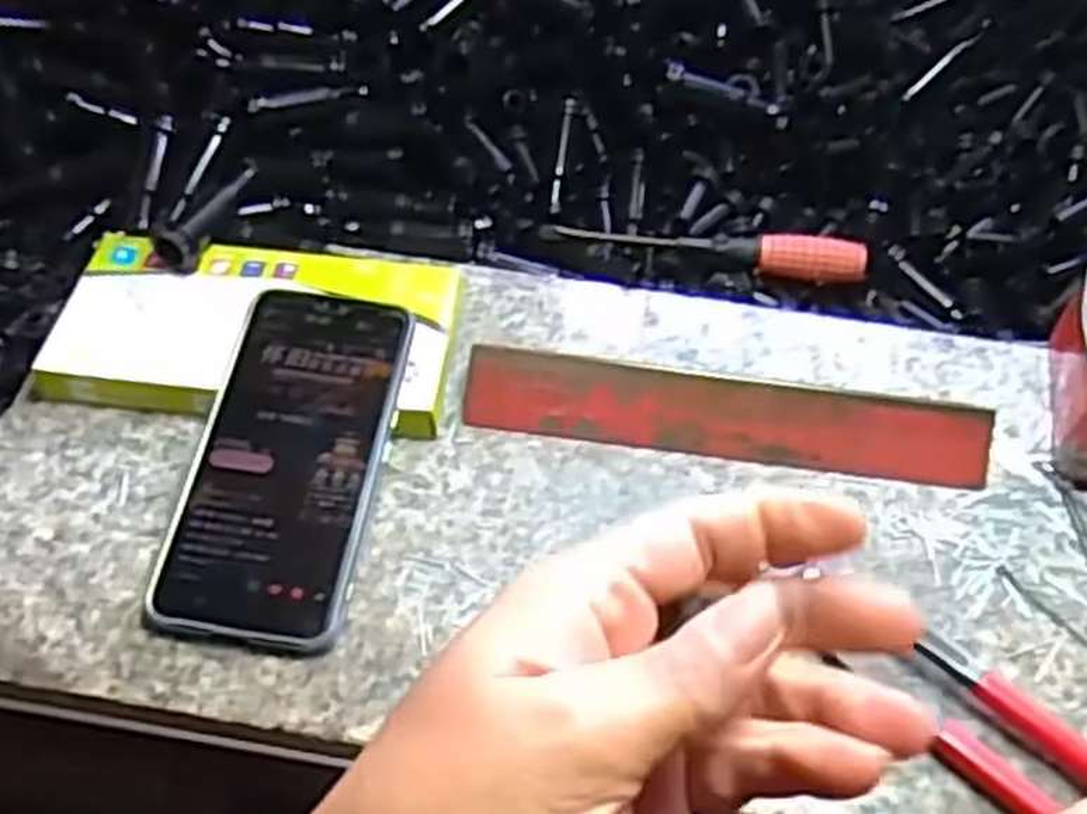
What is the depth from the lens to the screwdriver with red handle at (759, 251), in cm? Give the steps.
Edges: (539, 234), (868, 264)
True span across the view ≈ 17.1 cm
Apparent span = √((868 - 539)² + (264 - 234)²) = 330 px
Focal length ≈ 1070 px
Distance = focal length · true span / apparent span = 1070 · 17.1 / 330 = 55.4 cm
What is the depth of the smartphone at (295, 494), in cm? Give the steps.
Edges: (325, 294), (235, 641)
True span across the view ≈ 14.7 cm
Apparent span = √((325 - 235)² + (641 - 294)²) = 358 px
Distance = focal length · true span / apparent span = 1070 · 14.7 / 358 = 43.9 cm
